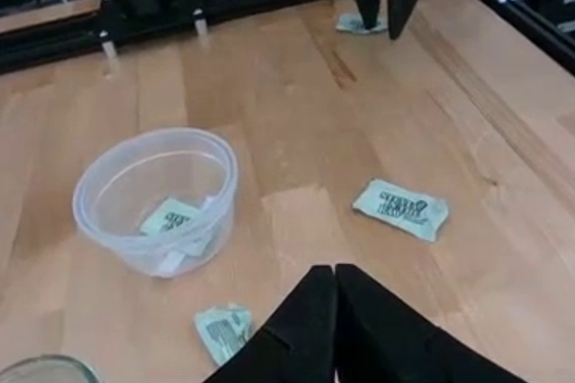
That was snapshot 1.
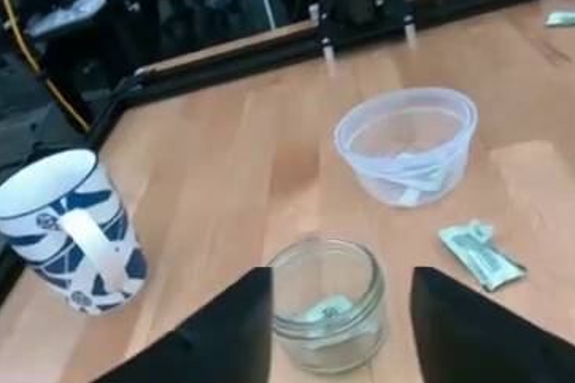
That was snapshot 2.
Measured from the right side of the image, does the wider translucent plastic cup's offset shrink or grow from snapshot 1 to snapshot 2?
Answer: shrink
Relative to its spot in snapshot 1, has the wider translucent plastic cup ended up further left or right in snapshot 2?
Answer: right
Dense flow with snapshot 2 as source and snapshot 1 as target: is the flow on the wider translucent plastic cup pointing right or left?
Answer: left
